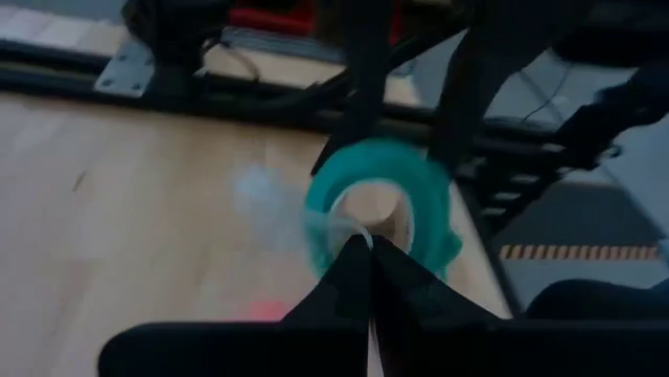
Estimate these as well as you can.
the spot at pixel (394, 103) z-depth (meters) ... 0.505
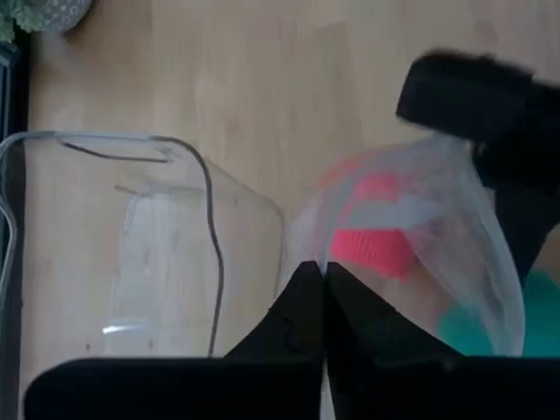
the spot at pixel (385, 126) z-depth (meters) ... 0.246
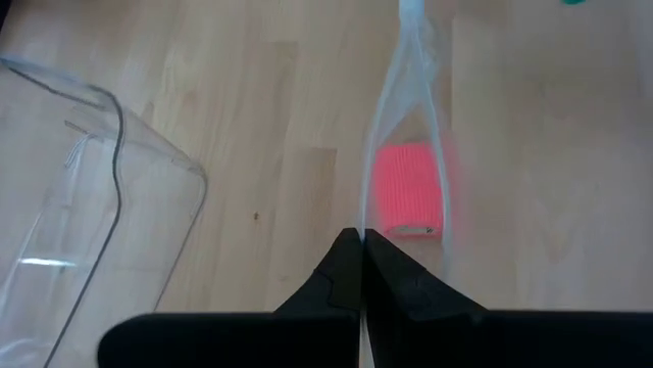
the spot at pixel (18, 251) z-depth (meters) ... 0.292
